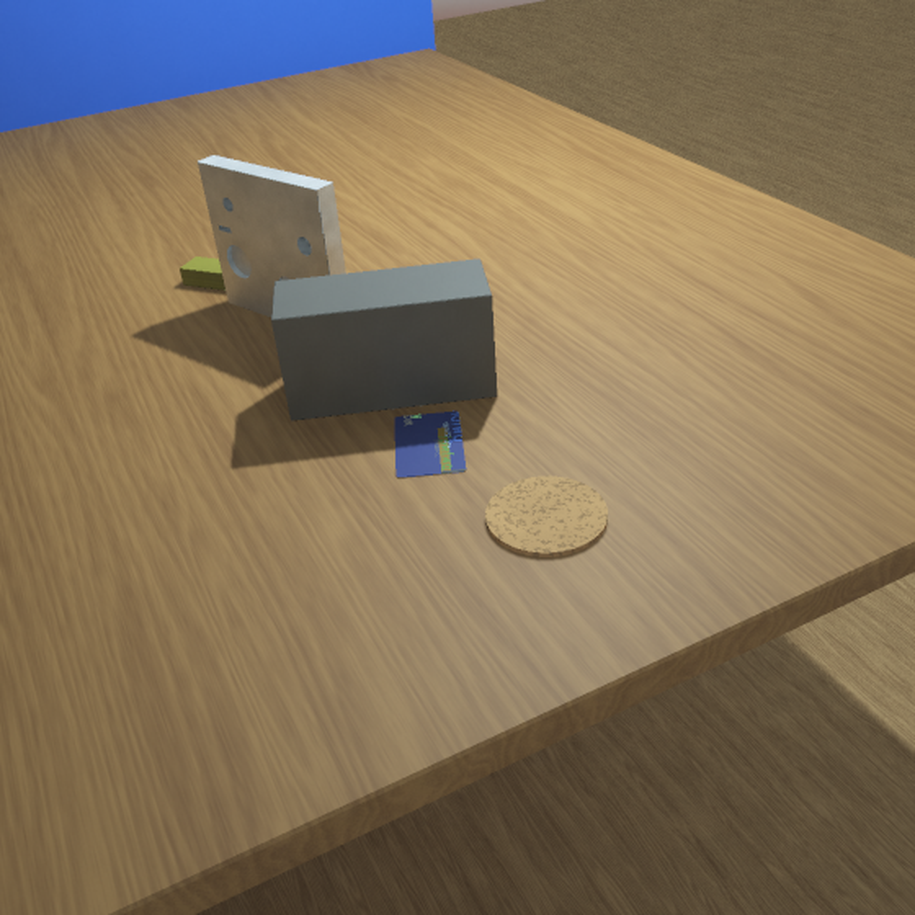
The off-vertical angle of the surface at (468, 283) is 90 degrees.
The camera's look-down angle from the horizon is 35 degrees.
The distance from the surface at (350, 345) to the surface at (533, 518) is 21.7 cm.
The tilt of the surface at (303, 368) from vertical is 0 degrees.
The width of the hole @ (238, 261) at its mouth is 3.4 cm.
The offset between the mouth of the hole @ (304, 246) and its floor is 1.2 cm.
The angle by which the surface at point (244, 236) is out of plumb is 1 degree.
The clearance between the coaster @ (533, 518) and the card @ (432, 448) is 4.0 cm.
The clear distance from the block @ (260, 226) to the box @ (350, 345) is 6.0 cm.
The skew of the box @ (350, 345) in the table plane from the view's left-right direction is 6 degrees.
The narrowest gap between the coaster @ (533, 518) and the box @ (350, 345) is 12.4 cm.
